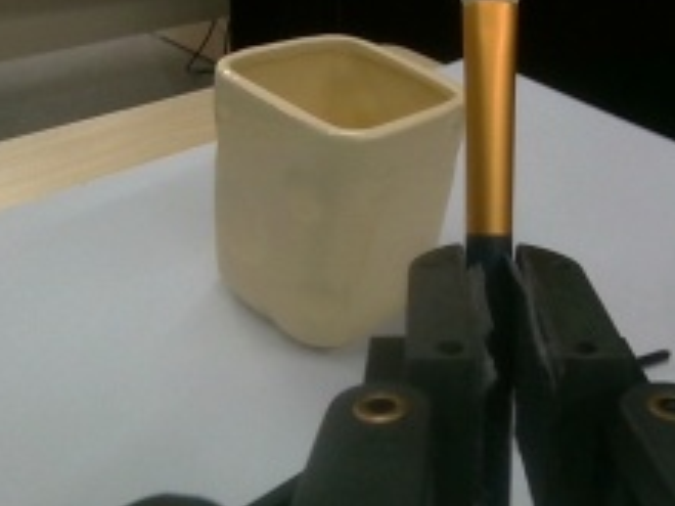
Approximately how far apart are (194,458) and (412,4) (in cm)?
117.6

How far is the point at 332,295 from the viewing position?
0.900 ft

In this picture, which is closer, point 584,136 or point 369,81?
point 369,81

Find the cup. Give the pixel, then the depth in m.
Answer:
(332, 182), 0.243 m

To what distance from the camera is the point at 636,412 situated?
0.209ft

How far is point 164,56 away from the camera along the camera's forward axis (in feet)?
5.675

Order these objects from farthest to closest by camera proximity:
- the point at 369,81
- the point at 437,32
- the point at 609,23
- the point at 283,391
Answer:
the point at 437,32, the point at 609,23, the point at 369,81, the point at 283,391

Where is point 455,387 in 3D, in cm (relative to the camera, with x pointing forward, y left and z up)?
(7.2, -1.3, -1.5)

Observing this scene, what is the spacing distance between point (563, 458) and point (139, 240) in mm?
305

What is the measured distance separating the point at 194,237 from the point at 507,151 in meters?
0.287

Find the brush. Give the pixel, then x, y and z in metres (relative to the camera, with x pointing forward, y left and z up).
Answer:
[486,108], at (0.086, -0.020, 0.019)

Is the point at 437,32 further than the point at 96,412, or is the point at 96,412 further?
the point at 437,32

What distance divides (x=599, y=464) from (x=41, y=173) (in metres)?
0.420

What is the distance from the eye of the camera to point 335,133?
9.13 inches

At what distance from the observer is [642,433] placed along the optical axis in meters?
0.060

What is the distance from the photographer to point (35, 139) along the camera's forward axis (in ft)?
1.507

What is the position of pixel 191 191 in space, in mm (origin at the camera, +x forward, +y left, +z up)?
(392, 81, 35)

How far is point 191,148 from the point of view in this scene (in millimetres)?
473

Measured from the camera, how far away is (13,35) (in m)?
1.463
